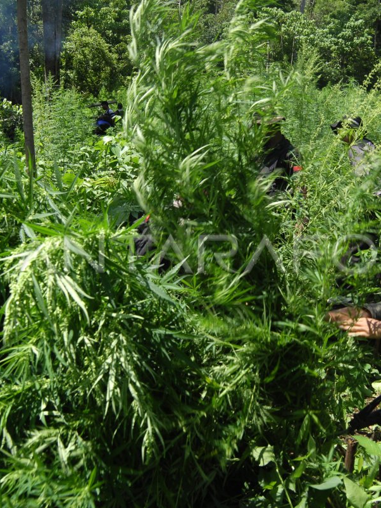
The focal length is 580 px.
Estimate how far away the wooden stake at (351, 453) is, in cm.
214.6
